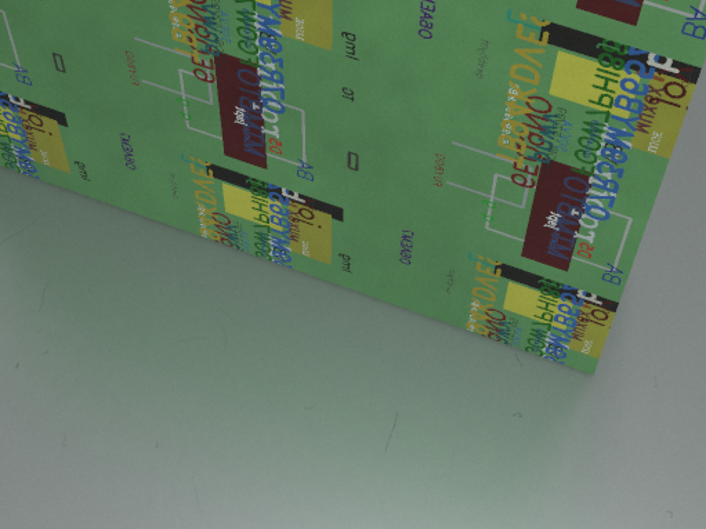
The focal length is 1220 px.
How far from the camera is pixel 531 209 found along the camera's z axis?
1.256ft

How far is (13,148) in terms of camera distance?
1.570 feet

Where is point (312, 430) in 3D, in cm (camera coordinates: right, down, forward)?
(-1.4, 5.8, 42.6)

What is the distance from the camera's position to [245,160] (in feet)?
1.392

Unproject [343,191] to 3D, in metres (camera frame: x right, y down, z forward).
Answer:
(-0.003, -0.025, 0.415)

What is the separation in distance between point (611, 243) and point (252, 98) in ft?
0.408

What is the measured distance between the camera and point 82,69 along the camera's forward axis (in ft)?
1.383

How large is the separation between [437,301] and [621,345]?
71 millimetres

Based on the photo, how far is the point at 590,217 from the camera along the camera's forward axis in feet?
1.229

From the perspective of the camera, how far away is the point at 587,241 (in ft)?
1.259

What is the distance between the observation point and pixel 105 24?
1.304ft

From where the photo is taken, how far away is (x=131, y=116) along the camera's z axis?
16.96 inches

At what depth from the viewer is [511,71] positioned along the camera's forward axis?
0.341 m

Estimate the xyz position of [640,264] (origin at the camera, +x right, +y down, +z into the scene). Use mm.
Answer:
(112, 0, 470)
